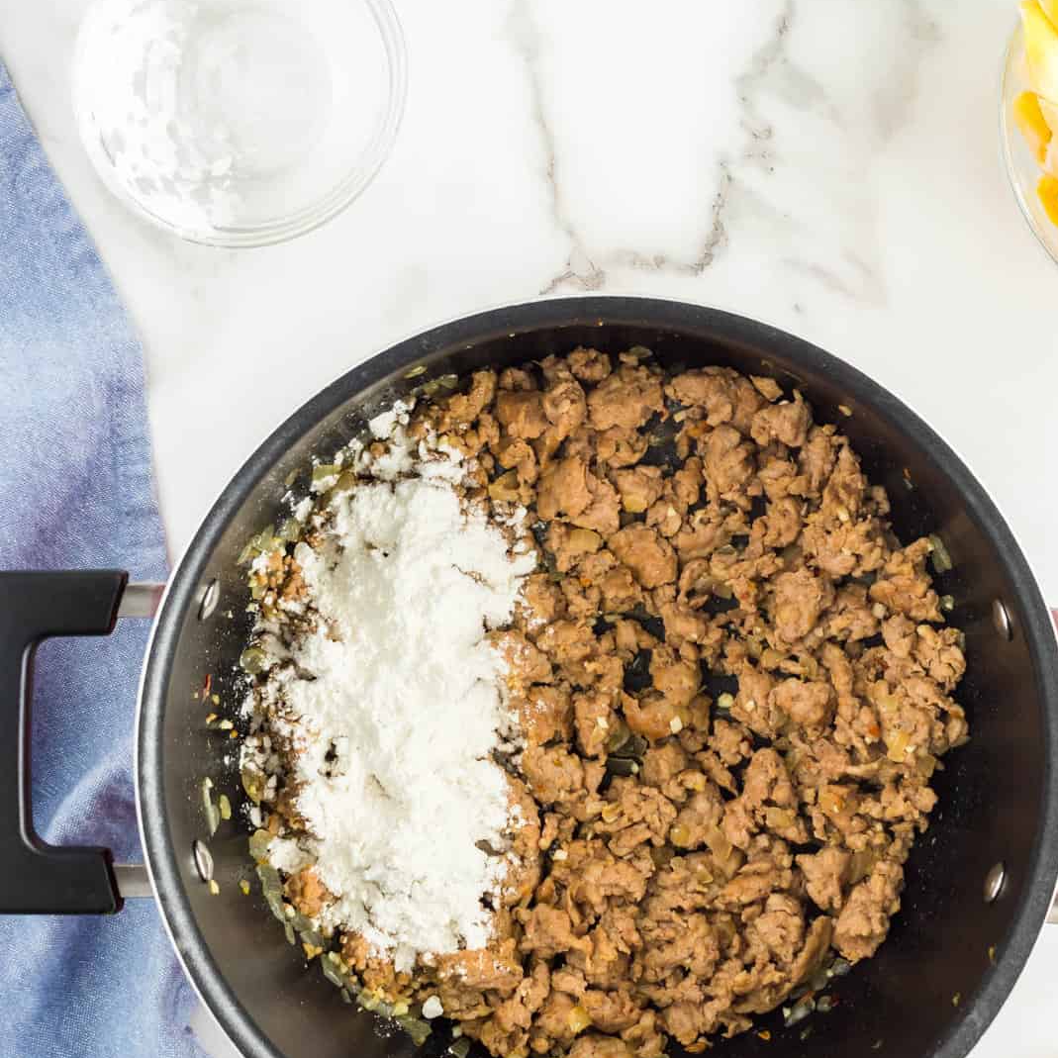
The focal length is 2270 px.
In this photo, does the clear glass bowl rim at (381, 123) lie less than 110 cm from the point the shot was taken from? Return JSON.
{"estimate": true}
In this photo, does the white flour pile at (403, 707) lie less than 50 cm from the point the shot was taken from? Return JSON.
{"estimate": false}
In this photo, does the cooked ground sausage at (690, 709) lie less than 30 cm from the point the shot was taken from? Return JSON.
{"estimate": false}
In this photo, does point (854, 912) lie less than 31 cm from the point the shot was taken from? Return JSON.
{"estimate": false}
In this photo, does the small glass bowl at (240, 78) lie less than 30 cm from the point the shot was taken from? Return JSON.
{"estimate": false}
